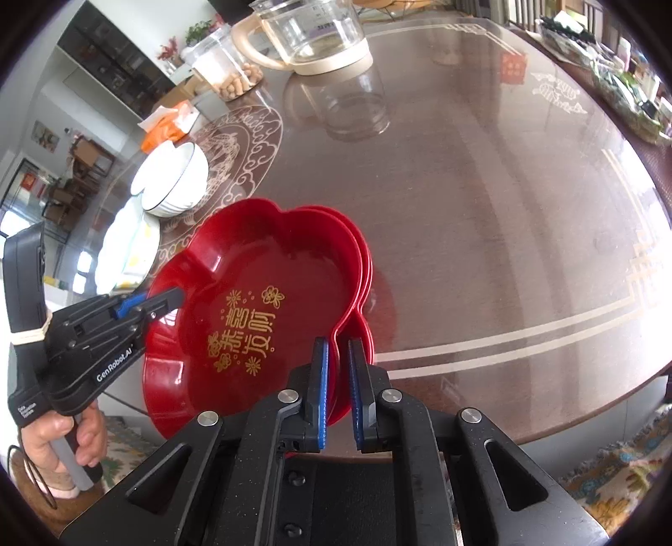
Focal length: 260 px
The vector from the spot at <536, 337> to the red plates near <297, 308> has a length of 17.5 cm.
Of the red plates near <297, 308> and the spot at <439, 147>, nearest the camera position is the red plates near <297, 308>.
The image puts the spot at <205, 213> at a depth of 30.5 cm.
